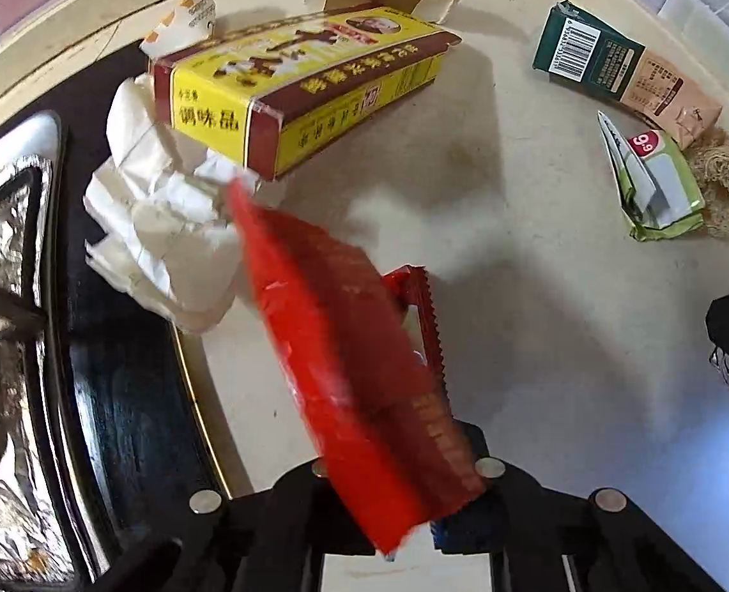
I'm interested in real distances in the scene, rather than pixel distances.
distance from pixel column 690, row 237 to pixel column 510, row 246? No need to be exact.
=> 10 centimeters.
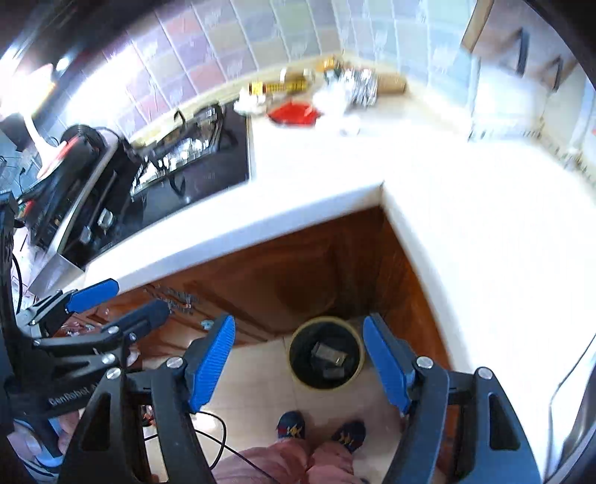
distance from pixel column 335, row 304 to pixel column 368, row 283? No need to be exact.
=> 13 centimeters.
